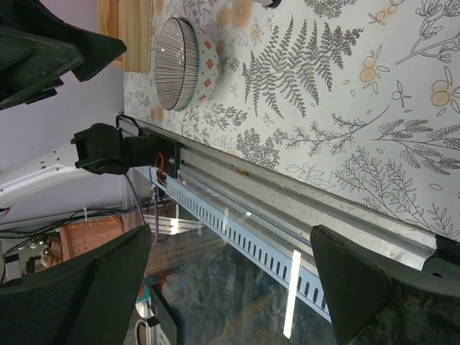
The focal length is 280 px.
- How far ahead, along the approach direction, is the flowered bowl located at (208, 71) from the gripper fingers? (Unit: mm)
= 237
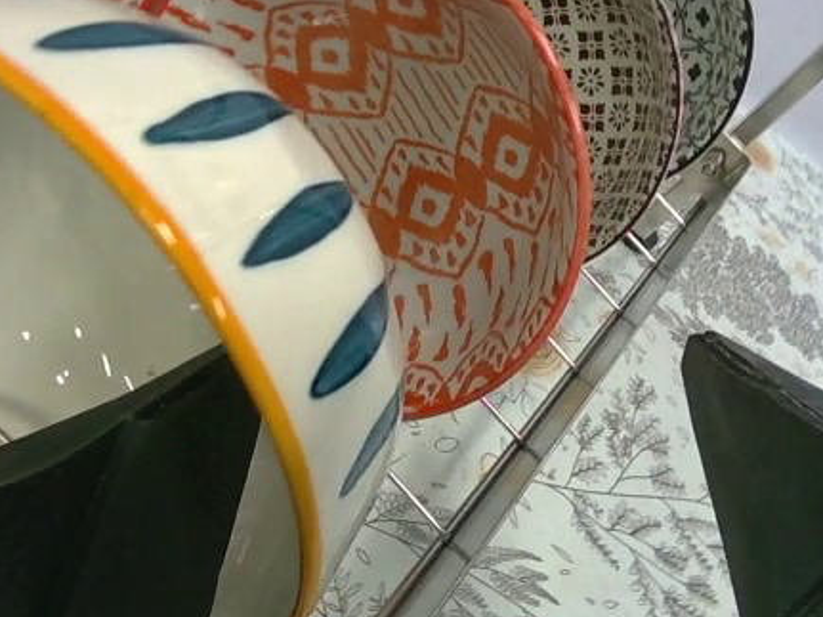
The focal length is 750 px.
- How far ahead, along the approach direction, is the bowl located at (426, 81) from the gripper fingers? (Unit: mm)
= 86
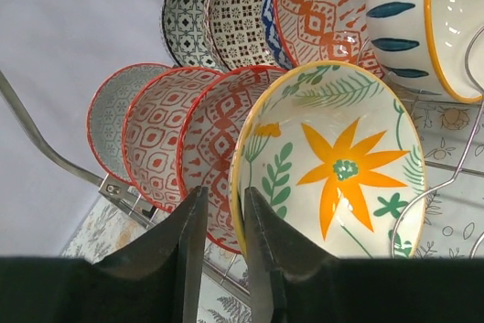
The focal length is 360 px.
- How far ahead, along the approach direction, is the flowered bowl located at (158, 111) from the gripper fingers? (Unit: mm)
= 100
